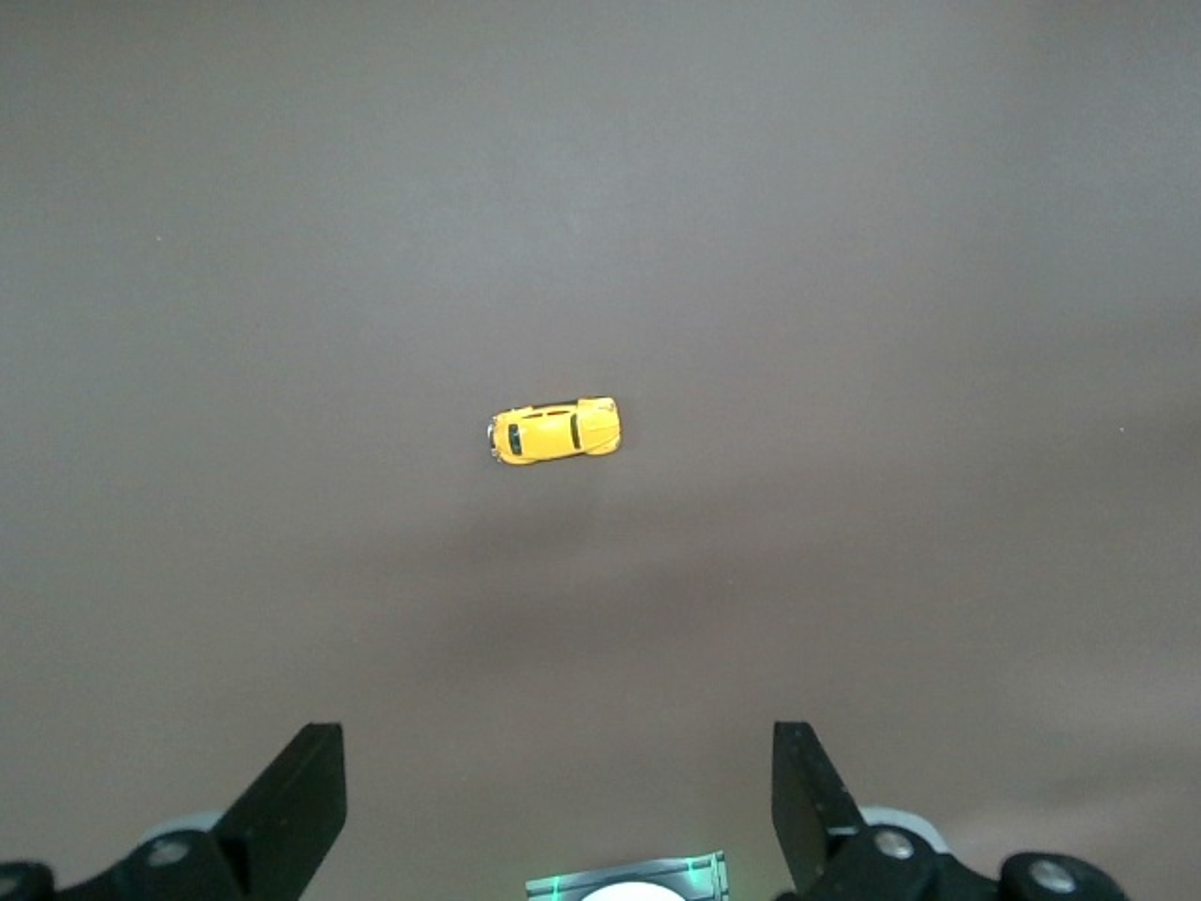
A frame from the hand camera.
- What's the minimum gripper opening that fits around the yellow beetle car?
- 4.4 centimeters
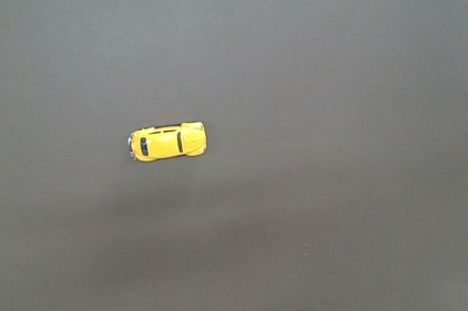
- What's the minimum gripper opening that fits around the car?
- 4.4 centimeters
